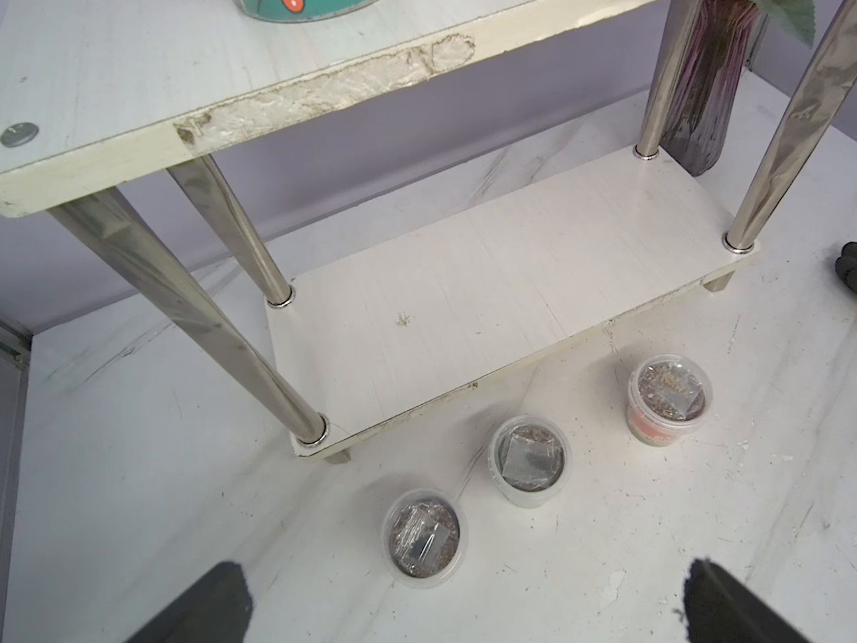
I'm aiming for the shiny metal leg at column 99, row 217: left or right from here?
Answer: left
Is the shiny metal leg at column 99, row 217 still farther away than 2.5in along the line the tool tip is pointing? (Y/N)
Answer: Y
